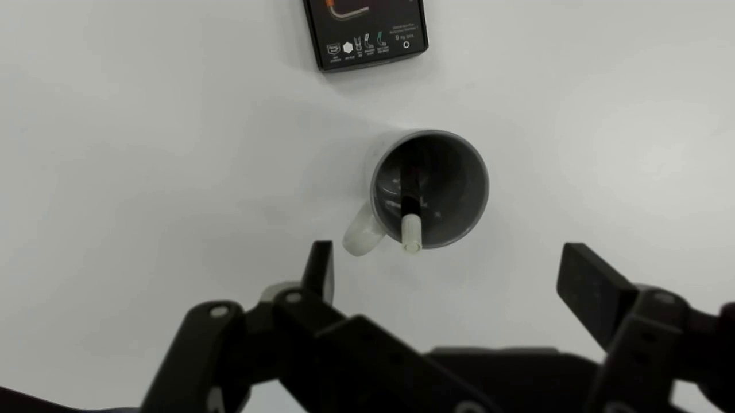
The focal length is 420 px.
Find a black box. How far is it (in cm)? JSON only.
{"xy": [368, 32], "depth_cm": 35.0}
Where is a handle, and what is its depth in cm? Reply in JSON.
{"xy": [366, 233], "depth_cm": 31.6}
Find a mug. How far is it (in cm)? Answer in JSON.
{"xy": [448, 159], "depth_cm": 32.3}
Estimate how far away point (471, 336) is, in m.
0.470
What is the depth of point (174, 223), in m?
0.405
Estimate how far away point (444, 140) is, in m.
0.304
